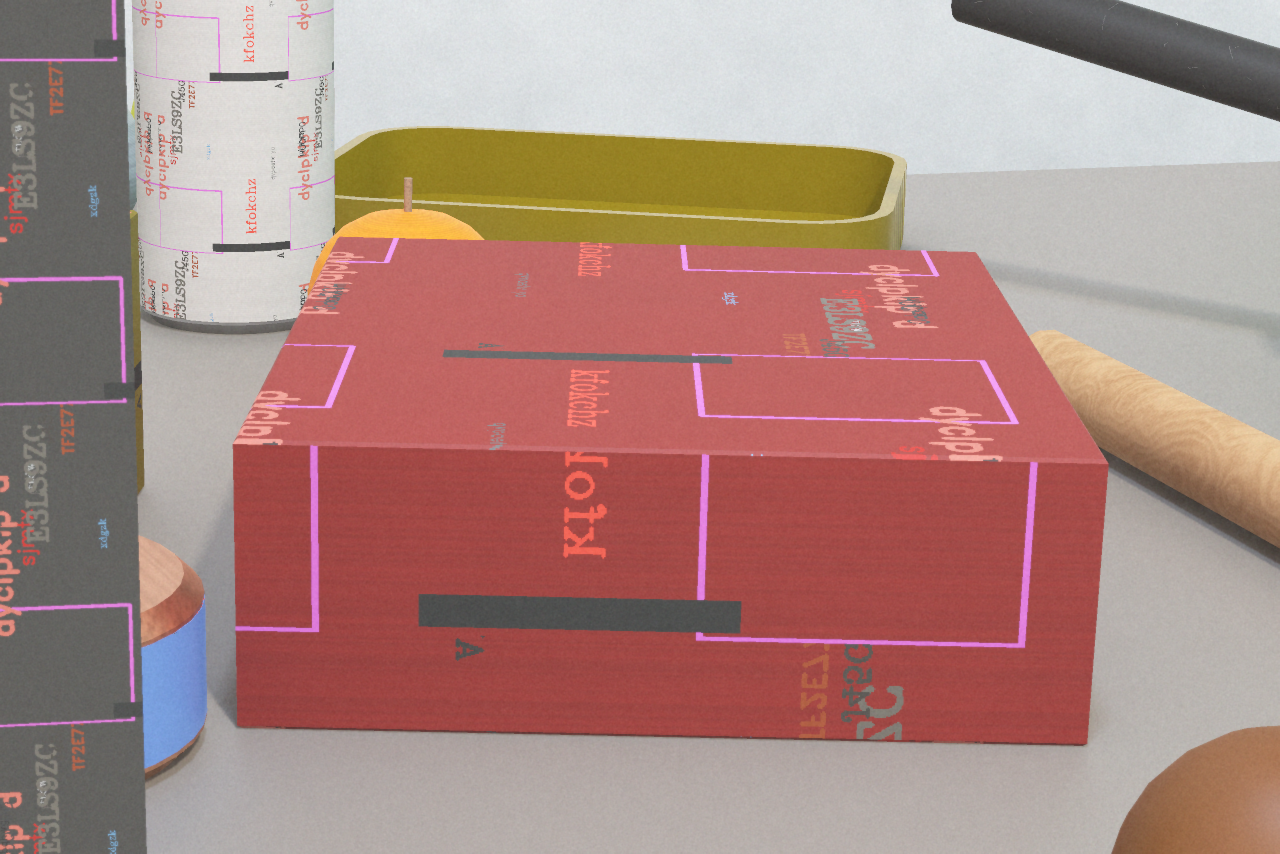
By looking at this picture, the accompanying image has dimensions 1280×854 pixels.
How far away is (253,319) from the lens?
87.6 cm

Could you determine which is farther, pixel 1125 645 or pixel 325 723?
pixel 1125 645

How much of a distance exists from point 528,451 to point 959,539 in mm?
90

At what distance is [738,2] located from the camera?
1282mm

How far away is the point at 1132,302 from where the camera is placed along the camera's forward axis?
96.2cm

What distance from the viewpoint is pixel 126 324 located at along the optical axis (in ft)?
1.295

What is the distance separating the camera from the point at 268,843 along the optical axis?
0.498 m

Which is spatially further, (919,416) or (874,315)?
(874,315)

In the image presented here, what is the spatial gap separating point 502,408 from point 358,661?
0.202 feet

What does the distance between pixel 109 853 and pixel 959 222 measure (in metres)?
0.731

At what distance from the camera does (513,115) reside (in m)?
1.261

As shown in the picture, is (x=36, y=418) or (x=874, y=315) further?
(x=874, y=315)

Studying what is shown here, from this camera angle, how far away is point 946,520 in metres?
0.540

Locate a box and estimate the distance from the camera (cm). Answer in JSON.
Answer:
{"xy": [665, 500], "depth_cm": 53.8}

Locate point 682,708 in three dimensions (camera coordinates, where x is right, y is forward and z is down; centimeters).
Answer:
(0.9, 55.0, 5.8)

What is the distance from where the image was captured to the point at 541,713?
550 mm

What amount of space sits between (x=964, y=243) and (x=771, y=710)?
0.533 meters

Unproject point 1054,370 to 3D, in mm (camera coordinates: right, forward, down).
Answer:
(122, 780, -17)
